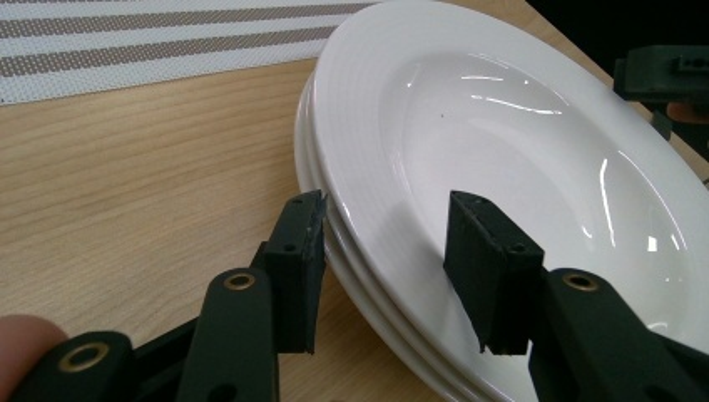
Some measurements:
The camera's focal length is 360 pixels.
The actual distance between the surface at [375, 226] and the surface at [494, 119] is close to 136 mm.
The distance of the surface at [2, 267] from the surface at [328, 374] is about 108 mm.
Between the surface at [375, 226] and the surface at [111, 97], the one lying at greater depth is the surface at [111, 97].
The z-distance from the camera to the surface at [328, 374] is 128 mm.
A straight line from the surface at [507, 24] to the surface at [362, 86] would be 136 mm long.
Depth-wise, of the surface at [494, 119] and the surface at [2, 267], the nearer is the surface at [2, 267].
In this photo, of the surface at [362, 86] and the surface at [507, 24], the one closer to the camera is the surface at [362, 86].
